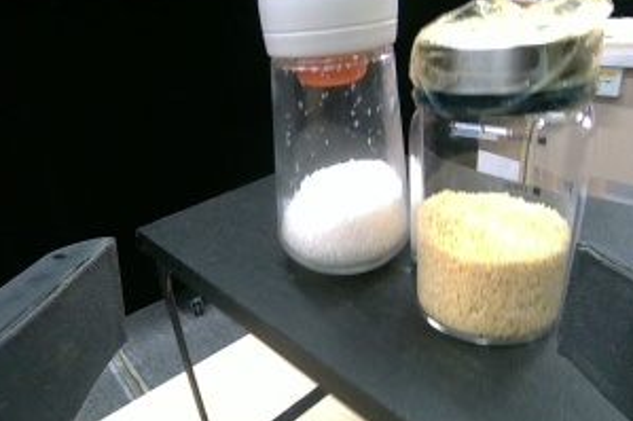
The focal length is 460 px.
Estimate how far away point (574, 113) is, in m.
0.135
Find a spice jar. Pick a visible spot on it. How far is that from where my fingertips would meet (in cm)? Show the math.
Where the fingertips would meet: pixel (332, 249), depth: about 11.2 cm
Spice jar: pixel (324, 7), depth: about 16.8 cm
Ahead = object depth - fingertip depth = 16.8 - 11.2 = 5.6 cm
Right of the fingertips: about 0.2 cm
Down from the fingertips: about -8.5 cm
Straight-line distance = sqrt(ahead^2 + right^2 + down^2) = sqrt(5.6^2 + 0.2^2 + (-8.5)^2) = 10.2 cm
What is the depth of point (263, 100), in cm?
143.0
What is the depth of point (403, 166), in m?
0.212
